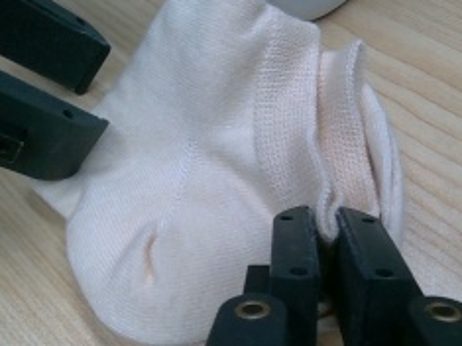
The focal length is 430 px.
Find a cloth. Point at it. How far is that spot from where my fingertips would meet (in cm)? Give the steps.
Where the fingertips would meet: at (322, 254), depth ≈ 11.2 cm
Cloth: at (250, 136), depth ≈ 10.4 cm
Forward = object depth - fingertip depth = 10.4 - 11.2 = -0.8 cm
Right of the fingertips ≈ -1.8 cm
Down from the fingertips ≈ -2.9 cm
Total distance = √(forward² + right² + down²) = √((-0.8)² + (-1.8)² + (-2.9)²) = 3.5 cm
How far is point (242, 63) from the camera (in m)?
0.101
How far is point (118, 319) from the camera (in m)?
0.095
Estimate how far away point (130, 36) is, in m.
0.168
